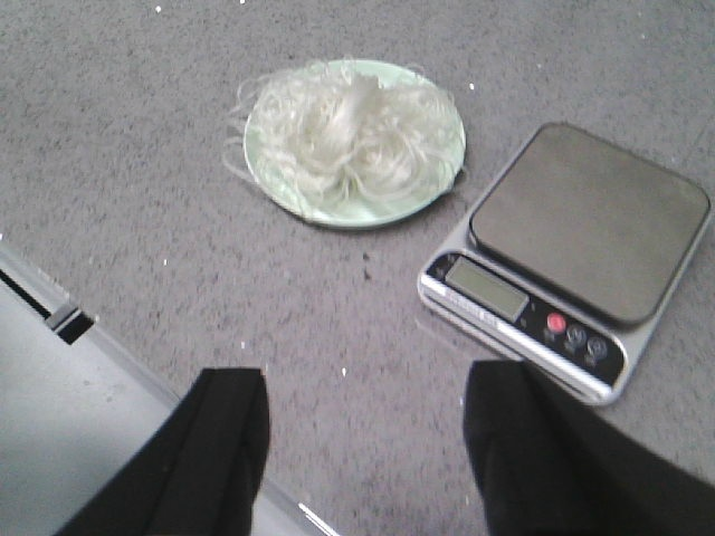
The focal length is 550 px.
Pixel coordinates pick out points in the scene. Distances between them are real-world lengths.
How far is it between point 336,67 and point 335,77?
7.8cm

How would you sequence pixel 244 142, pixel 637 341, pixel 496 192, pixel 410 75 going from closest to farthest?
pixel 637 341 < pixel 496 192 < pixel 244 142 < pixel 410 75

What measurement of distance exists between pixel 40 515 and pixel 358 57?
1.102 m

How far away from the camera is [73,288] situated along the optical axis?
0.406 metres

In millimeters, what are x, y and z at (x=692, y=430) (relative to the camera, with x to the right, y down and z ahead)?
(216, 112, 354)

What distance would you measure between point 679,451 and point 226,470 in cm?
36.0

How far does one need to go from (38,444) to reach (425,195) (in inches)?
44.72

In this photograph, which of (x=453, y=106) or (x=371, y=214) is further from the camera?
(x=453, y=106)

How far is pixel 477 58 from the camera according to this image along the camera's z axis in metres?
0.540

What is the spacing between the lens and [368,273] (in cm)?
41.4

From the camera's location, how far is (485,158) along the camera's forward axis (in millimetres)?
473

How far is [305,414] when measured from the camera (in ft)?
1.177

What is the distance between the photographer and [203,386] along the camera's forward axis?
10.2cm

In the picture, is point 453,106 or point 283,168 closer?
point 283,168

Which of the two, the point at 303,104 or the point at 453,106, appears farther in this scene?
the point at 453,106

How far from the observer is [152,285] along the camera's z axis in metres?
0.408

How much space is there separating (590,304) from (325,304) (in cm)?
18.0

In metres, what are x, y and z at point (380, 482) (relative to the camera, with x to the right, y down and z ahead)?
(0.016, 0.139, 0.337)

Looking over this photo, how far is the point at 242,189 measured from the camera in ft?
1.494

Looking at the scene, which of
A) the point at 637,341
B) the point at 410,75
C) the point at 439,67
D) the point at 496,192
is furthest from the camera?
the point at 439,67

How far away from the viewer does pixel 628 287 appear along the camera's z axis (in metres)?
0.368

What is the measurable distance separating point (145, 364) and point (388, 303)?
173mm

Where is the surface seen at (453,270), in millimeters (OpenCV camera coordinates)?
(70, 11, 390)
